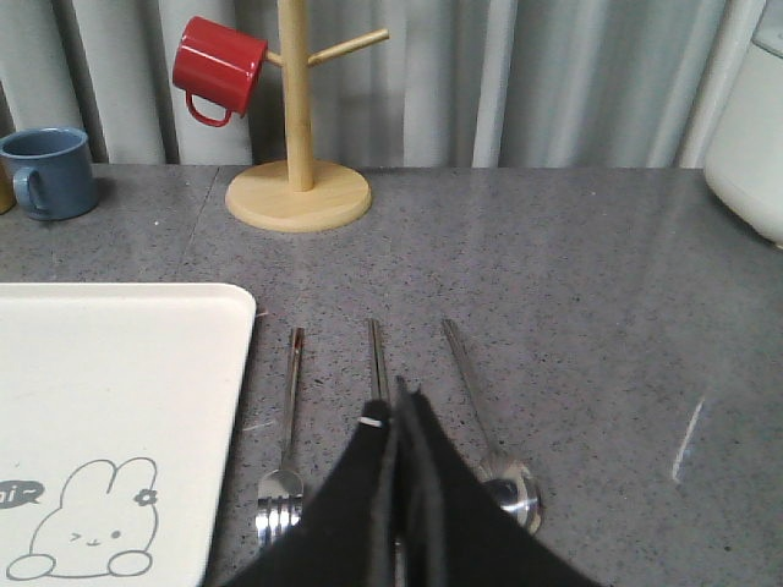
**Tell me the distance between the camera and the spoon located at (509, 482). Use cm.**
34.3 cm

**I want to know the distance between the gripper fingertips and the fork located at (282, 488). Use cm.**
23.8 cm

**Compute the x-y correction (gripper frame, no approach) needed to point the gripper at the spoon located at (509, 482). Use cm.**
6.5 cm to the right; 15.7 cm down

